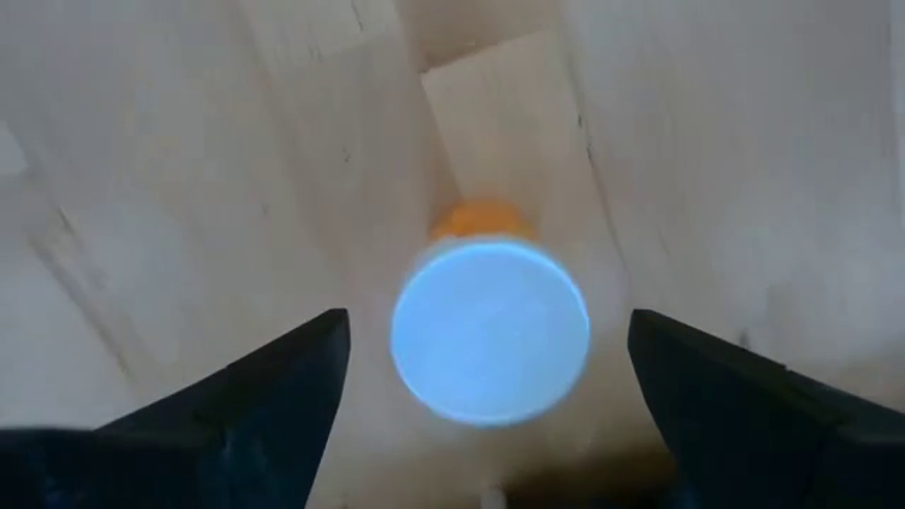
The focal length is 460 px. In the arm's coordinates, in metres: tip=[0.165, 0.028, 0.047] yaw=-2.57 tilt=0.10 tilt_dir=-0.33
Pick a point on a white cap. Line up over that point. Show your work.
White cap: at (491, 325)
Where the gripper would land: (496, 330)
Offset right in the image ≈ -0.001 m
Offset up in the image ≈ 0.002 m
Image right, in the arm's axes = (cos(yaw), sin(yaw)) = (cos(-2.57), sin(-2.57)) = (-0.841, -0.541)
Image up, in the arm's axes = (-sin(yaw), cos(yaw)) = (0.541, -0.841)
Move = offset right × image right + offset up × image up = -0.001 × (-0.841, -0.541) + 0.002 × (0.541, -0.841) = (0.002, -0.001) m
Goal = tip + move = (0.165, 0.028) + (0.002, -0.001) = (0.167, 0.027) m
Length of the move = √(0.002² + (-0.001)²) = 0.002 m
Lined up before the move (within 0.02 m)? 0.002 < 0.02, so yes
